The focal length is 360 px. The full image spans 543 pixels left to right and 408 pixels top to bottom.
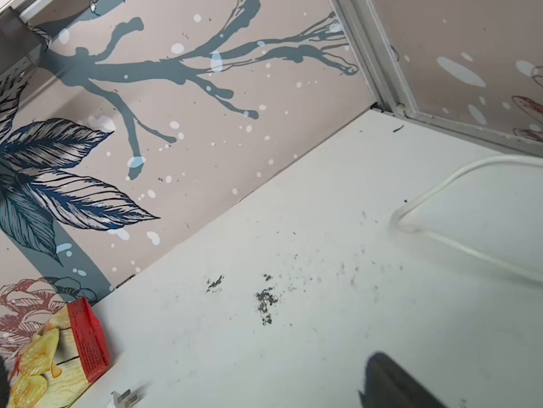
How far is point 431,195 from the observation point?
1.409 feet

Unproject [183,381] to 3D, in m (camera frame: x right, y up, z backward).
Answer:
(-0.098, -0.178, -0.395)

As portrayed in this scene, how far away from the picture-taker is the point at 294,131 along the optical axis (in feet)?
2.087

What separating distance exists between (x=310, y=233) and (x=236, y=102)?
24.3 cm

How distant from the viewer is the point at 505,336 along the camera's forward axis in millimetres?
305

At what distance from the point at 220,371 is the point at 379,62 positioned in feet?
1.594

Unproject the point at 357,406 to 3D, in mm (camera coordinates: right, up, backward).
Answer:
(58, -140, -310)

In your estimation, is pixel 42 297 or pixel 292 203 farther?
pixel 42 297

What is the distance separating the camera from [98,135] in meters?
0.531

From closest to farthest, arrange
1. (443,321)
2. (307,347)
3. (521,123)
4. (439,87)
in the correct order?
(443,321), (307,347), (521,123), (439,87)

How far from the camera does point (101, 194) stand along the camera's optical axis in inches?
22.34

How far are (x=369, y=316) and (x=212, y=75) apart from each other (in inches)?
15.28

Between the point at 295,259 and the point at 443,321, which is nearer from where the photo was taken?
the point at 443,321

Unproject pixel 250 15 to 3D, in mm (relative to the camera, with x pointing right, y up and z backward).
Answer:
(-34, 273, -542)

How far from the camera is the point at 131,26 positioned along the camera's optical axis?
1.605 ft

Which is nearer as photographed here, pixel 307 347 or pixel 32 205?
pixel 307 347

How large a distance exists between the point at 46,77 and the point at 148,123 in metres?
0.171

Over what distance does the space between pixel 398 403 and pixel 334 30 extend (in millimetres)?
587

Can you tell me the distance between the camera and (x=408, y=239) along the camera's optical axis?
1.318 feet

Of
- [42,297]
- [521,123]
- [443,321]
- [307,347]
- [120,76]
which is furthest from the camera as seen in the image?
[42,297]

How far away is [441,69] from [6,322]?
0.791 m

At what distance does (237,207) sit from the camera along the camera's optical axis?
598 millimetres

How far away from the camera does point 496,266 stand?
34.4 cm
